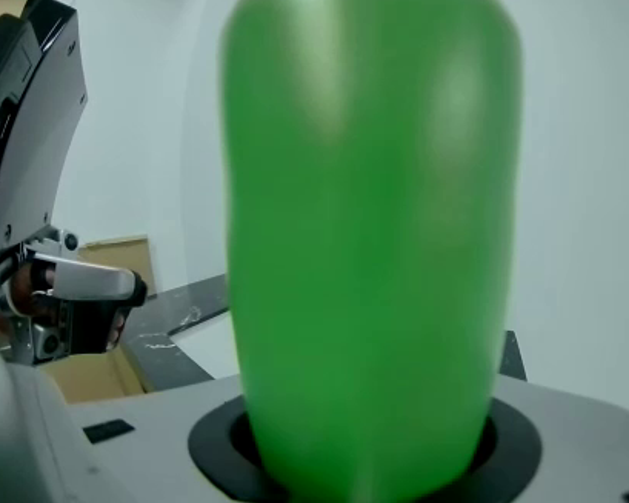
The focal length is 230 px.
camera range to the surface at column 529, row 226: 0.355 metres
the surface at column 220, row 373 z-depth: 0.404 metres
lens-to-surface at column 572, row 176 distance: 0.277 metres
